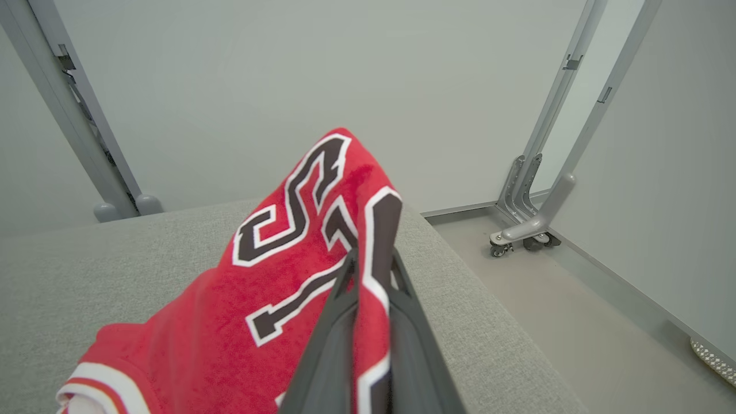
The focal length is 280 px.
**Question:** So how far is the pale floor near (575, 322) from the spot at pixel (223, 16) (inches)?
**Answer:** 35.5 inches

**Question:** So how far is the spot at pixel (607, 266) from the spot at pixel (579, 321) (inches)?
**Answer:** 5.4 inches

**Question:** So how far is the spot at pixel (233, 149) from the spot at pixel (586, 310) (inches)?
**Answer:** 33.5 inches

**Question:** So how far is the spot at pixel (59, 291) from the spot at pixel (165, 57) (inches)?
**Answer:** 15.1 inches

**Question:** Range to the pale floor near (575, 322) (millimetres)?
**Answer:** 623 millimetres

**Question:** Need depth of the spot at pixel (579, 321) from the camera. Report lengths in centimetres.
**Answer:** 62.3 centimetres

